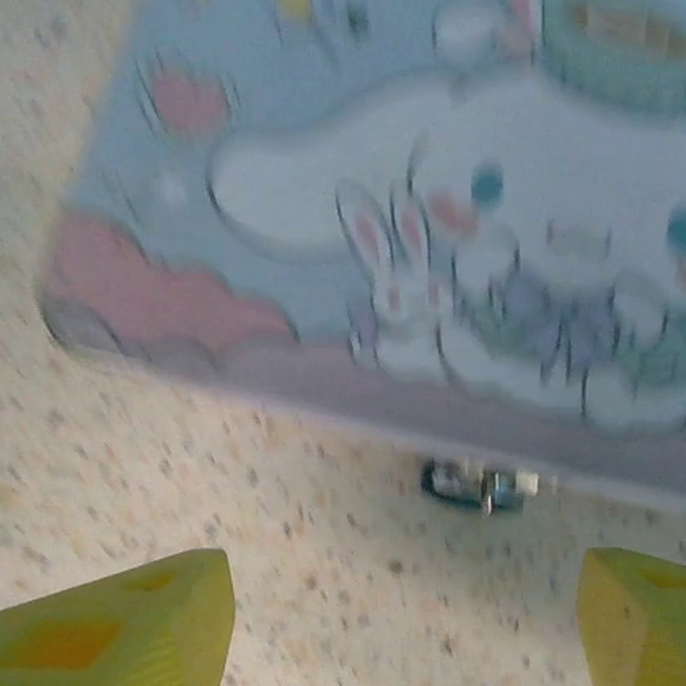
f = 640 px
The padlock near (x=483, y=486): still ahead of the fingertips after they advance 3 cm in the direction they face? yes
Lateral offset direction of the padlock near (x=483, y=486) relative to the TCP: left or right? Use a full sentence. Relative to my fingers, the padlock near (x=483, y=486) is on my right.
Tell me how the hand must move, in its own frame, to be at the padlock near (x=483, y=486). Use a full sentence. The gripper should go 2.2 cm to the right, 4.0 cm down and 7.2 cm forward.
